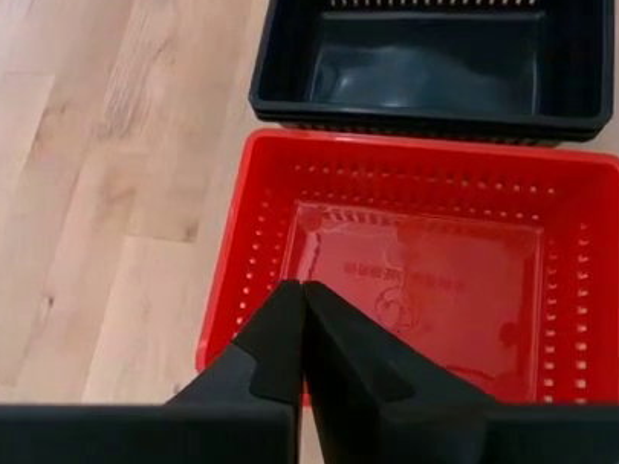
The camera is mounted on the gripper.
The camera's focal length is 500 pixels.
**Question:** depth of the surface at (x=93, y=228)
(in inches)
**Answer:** 11.8 in

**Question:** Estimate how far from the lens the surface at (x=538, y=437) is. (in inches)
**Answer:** 1.5 in

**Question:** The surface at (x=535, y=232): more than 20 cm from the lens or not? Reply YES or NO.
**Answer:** YES

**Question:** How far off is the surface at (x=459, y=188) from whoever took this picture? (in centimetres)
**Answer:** 23.1 cm

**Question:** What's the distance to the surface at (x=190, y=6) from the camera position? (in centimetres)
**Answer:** 34.4 cm

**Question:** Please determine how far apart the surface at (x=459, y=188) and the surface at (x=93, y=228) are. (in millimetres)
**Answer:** 215 mm

